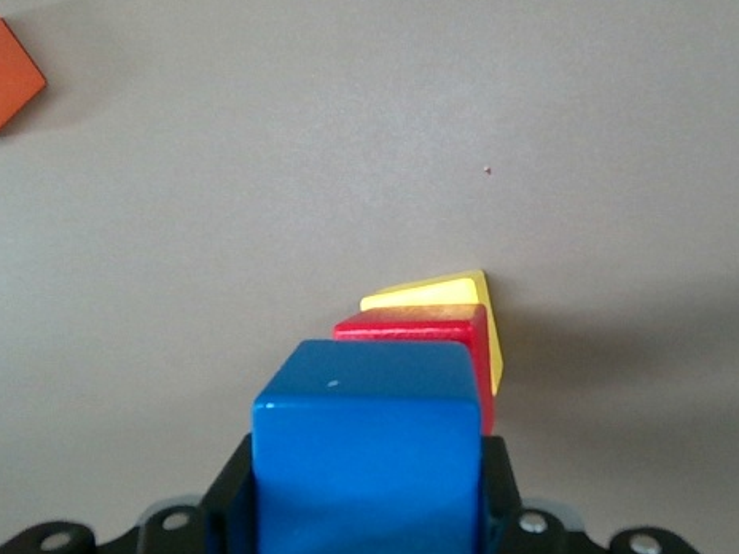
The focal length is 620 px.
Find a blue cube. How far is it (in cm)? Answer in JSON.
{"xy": [367, 475], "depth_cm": 13.6}
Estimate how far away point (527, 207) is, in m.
0.294
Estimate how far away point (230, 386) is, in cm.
32.7
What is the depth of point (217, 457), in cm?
33.1
